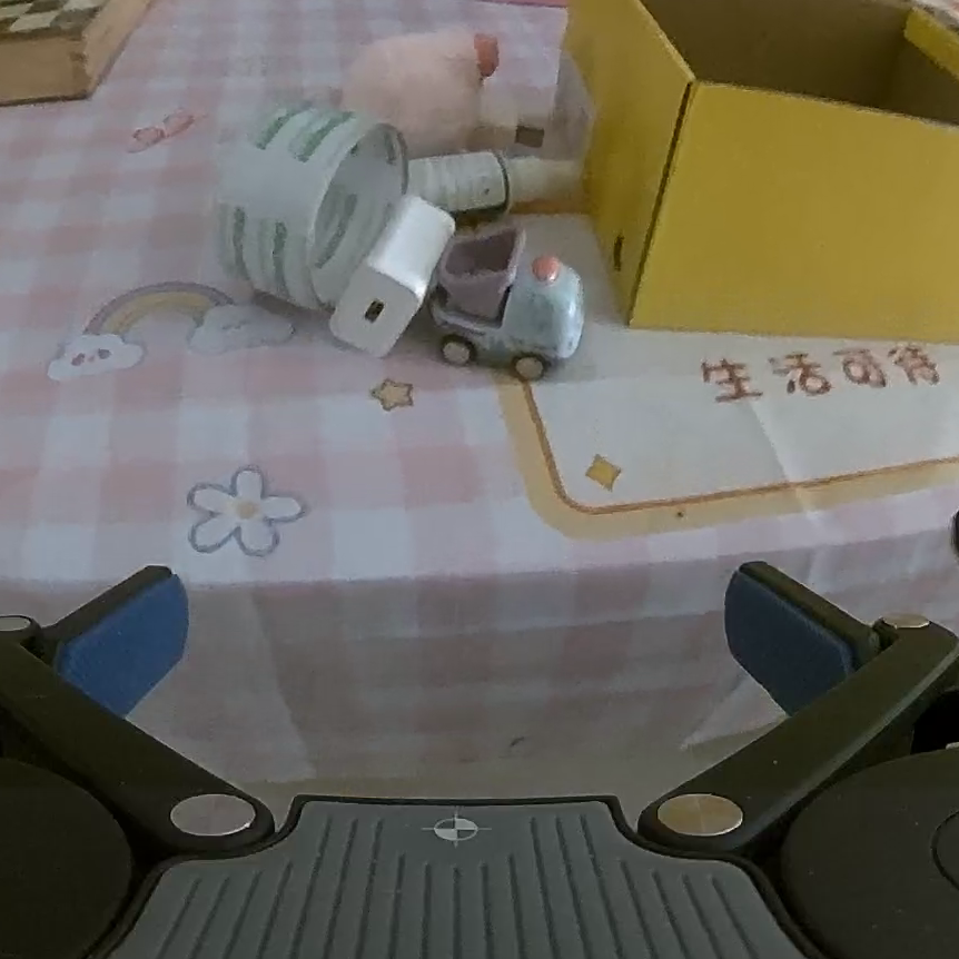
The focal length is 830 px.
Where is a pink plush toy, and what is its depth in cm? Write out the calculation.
Pixel: (422, 83)
Edge pixels: (351, 70), (481, 103)
Span in the image = √((481 - 351)² + (103 - 70)²) = 134 px
Physical span ≈ 6.9 cm
Distance from the camera = focal length · physical span / span in the image = 830 · 6.9 / 134 = 42.7 cm
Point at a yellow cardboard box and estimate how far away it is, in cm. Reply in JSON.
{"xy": [799, 158], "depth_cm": 30.0}
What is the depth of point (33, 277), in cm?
35.5
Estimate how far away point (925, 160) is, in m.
0.301
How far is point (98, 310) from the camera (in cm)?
34.1
